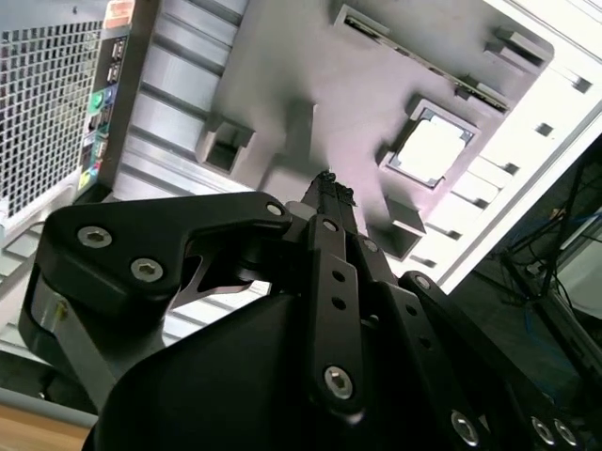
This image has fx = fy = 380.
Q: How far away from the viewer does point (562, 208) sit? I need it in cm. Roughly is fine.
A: 127
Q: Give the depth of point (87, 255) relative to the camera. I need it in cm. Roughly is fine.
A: 7
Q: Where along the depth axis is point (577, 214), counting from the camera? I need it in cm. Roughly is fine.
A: 125
